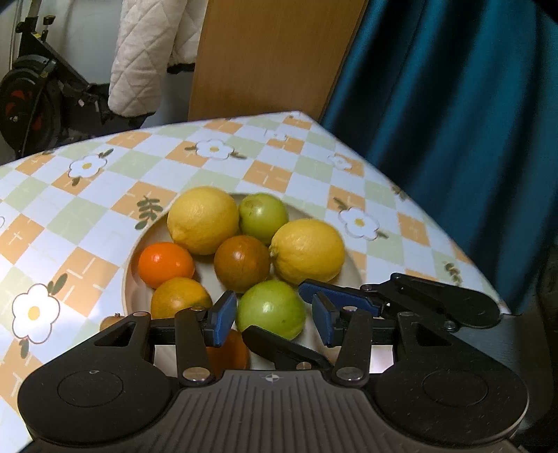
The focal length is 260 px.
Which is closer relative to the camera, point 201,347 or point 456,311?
point 201,347

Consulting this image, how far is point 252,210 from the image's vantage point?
0.725 feet

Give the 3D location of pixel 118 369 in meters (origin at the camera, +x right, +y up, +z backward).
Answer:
(-0.042, -0.037, -0.055)

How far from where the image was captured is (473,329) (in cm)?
11.0

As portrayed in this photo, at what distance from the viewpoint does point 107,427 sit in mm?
35

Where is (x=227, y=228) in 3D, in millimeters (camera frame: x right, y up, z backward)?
(-36, 6, -202)

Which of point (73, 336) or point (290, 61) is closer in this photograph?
point (73, 336)

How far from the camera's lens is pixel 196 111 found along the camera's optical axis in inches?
21.30

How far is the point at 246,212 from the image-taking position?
0.223m

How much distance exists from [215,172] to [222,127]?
0.445 feet

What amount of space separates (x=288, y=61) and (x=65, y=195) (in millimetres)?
487

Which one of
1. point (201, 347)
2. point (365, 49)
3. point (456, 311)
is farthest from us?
point (365, 49)

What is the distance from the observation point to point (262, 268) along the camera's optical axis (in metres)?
0.192

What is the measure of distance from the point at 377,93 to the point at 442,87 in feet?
0.489

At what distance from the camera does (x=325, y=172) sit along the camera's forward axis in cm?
37.6

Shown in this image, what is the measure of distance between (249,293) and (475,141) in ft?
1.606

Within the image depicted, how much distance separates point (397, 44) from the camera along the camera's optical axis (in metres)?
0.384

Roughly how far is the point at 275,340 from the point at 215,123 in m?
0.384

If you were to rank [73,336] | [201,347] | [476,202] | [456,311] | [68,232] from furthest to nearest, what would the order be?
1. [476,202]
2. [68,232]
3. [73,336]
4. [456,311]
5. [201,347]

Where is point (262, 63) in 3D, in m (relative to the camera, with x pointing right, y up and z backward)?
(-0.022, 0.366, -0.466)

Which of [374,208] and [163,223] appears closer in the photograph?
[163,223]

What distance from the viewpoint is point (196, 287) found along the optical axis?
16.1 centimetres

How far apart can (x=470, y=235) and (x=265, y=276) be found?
17.69 inches
